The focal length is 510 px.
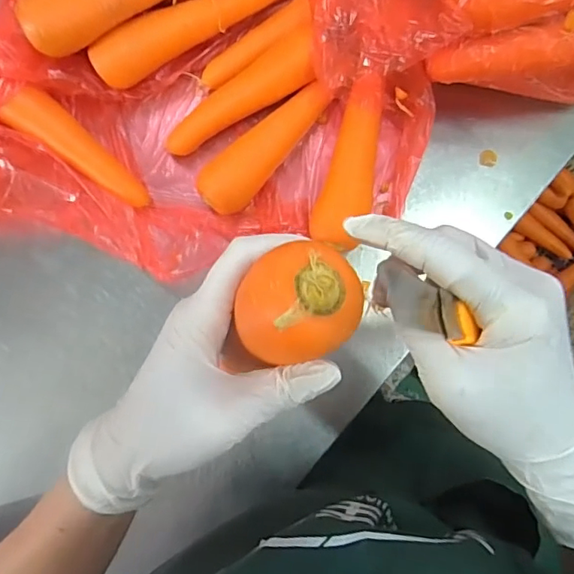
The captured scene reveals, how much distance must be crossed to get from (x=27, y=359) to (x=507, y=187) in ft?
1.521

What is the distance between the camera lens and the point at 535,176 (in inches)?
17.57

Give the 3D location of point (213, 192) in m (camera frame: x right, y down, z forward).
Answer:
(-0.063, -0.082, 0.436)

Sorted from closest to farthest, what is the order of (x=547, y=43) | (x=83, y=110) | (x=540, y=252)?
1. (x=547, y=43)
2. (x=83, y=110)
3. (x=540, y=252)

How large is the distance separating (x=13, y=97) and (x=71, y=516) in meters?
0.361

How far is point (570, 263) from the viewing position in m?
1.115

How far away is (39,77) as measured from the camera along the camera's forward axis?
0.441 metres

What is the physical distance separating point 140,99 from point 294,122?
0.153 metres

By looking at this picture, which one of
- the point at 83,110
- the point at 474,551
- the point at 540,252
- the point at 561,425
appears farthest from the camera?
the point at 540,252

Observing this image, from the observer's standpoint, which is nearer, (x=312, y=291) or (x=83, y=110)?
(x=312, y=291)

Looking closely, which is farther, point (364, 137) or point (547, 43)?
point (364, 137)

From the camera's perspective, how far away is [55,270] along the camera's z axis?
48.1 centimetres

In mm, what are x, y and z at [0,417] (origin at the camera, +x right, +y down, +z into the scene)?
(-252, 114, 470)

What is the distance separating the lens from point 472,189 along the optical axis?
45.0cm

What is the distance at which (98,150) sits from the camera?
0.468 m

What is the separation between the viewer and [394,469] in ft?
1.447

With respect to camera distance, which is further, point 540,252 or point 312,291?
point 540,252

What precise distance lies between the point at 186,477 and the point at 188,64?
1.225 feet

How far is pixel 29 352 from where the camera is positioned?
47.6 centimetres

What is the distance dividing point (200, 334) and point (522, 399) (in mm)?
138

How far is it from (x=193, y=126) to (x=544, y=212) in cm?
92.5

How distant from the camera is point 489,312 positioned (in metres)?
0.193

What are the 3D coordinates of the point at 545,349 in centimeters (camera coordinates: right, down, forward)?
(10.1, 2.4, 19.4)
